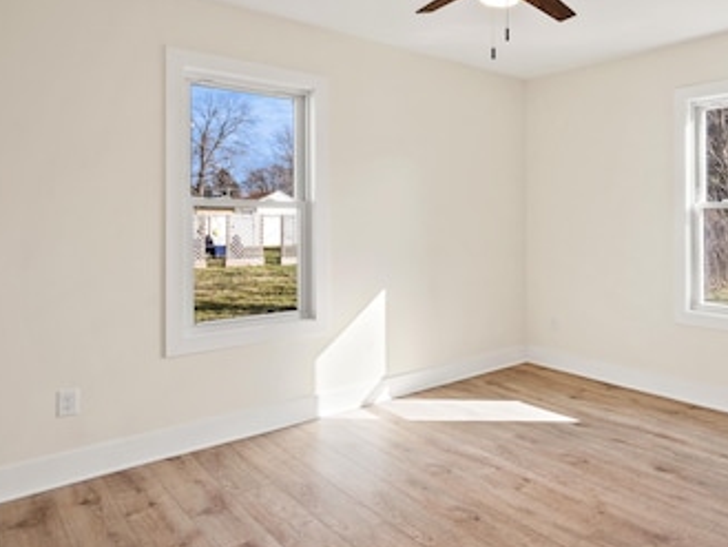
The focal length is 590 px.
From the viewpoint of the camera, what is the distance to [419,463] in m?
3.33

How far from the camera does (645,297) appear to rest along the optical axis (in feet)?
13.8

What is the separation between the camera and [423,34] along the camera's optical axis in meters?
3.93

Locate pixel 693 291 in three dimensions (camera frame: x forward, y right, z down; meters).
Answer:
(3.90, 2.37, 0.14)

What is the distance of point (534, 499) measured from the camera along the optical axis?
9.22 ft

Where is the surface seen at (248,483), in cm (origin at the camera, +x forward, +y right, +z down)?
(327, -51, 102)

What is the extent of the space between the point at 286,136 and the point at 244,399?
168 cm

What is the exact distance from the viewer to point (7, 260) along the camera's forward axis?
3.24 m

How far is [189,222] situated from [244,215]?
0.38 m

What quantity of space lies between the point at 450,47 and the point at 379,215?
134 centimetres

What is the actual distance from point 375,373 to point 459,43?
96.1 inches

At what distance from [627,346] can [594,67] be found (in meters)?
2.25

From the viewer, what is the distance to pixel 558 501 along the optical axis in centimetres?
276

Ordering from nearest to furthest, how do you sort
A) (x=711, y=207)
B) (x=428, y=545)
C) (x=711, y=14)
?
(x=428, y=545) < (x=711, y=14) < (x=711, y=207)

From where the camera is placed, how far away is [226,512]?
2.99m

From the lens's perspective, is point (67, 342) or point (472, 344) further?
point (472, 344)

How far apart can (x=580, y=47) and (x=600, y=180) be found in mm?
1077

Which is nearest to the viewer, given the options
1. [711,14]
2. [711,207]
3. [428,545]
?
[428,545]

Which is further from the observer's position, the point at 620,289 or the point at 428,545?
the point at 620,289

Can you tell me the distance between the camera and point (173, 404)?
3718 millimetres

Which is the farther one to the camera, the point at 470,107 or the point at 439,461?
the point at 470,107

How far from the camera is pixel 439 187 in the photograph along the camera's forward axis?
4640 millimetres

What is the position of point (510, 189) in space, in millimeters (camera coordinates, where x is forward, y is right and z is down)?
(5072, 1307, -747)
